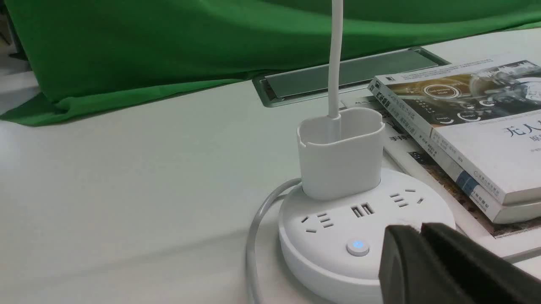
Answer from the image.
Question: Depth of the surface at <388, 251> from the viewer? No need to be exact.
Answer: 11cm

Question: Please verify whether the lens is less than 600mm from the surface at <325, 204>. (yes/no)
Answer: yes

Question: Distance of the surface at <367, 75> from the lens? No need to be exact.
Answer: 58cm

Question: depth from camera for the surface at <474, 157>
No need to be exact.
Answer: 33cm

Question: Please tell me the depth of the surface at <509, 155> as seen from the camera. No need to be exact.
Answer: 33cm

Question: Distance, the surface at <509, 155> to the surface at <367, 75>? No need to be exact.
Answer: 28cm

